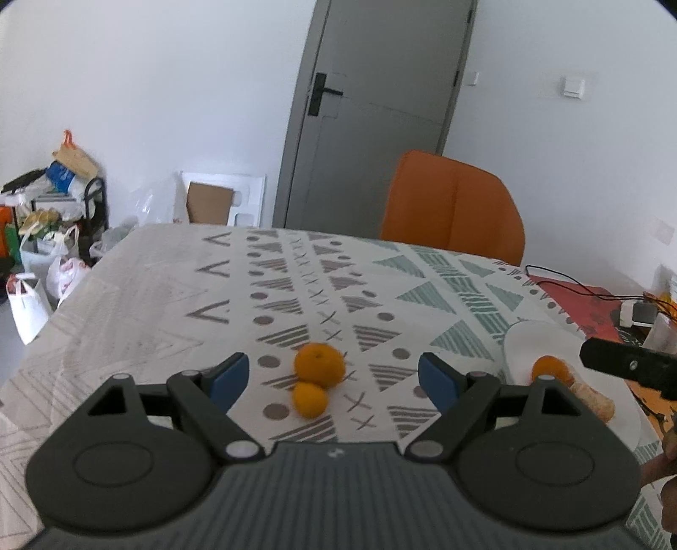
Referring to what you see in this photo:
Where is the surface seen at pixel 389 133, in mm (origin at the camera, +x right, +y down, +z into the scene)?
(291, -819, 1575)

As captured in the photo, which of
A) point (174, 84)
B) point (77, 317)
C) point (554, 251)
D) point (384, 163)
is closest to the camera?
point (77, 317)

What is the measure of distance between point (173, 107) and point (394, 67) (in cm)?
117.4

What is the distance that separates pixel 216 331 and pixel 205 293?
0.206 ft

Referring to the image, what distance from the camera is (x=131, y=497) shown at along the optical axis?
0.039m

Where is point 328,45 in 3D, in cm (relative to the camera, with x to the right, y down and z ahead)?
(-3.9, -120.0, 125.7)

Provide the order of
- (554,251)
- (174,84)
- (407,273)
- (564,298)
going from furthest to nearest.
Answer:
(174,84) → (554,251) → (564,298) → (407,273)

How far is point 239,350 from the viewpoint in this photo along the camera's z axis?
25.2 centimetres

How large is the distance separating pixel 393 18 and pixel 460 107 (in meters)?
0.638

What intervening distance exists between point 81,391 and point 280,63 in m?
1.619

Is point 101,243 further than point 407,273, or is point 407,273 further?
point 101,243

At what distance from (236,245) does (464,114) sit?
5.299 feet

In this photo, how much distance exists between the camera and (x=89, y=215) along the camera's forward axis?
1.236 metres

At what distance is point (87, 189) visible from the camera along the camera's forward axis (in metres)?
1.170

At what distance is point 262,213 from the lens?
167.7 cm

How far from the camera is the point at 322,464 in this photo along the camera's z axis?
0.055m

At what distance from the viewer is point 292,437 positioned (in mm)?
197

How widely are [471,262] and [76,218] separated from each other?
174.8 centimetres

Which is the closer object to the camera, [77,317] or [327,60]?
[77,317]

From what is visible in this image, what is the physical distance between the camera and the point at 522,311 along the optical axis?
0.425 metres

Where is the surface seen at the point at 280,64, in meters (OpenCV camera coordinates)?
(-0.275, -1.087, 1.280)

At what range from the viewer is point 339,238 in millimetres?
509
